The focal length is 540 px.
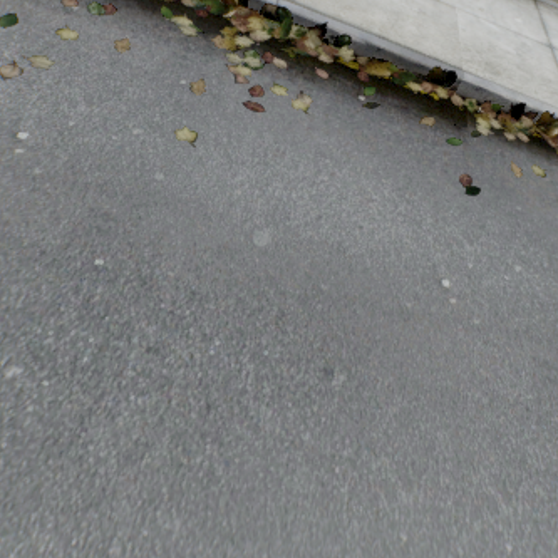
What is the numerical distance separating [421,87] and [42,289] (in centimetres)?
364

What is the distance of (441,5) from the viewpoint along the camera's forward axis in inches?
217

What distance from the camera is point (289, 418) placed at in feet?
8.30

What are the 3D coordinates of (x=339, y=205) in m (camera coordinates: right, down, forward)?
(0.40, -0.49, 3.50)

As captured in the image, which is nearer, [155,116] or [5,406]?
[5,406]

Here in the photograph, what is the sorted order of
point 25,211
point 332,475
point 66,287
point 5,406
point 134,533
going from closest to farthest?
point 134,533, point 5,406, point 332,475, point 66,287, point 25,211

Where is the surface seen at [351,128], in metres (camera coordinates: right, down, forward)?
(0.56, -1.17, 4.06)

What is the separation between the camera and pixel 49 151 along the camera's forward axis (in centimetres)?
307

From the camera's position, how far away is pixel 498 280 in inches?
138

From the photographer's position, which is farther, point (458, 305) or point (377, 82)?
point (377, 82)

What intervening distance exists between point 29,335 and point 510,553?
2368mm

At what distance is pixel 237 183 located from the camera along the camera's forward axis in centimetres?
335

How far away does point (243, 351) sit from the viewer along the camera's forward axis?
267 cm

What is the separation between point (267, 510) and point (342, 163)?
239cm

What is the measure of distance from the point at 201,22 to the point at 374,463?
3637mm

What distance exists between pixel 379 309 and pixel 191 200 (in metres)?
1.27

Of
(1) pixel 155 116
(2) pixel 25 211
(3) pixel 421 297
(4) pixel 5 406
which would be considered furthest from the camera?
(1) pixel 155 116

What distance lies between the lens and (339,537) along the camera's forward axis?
2.28 m

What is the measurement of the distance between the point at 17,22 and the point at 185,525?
338 cm

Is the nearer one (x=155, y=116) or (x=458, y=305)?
(x=458, y=305)

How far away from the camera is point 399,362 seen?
9.49 ft

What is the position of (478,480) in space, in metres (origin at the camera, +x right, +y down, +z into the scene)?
(0.98, 0.98, 2.61)

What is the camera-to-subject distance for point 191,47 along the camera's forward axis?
4083 mm
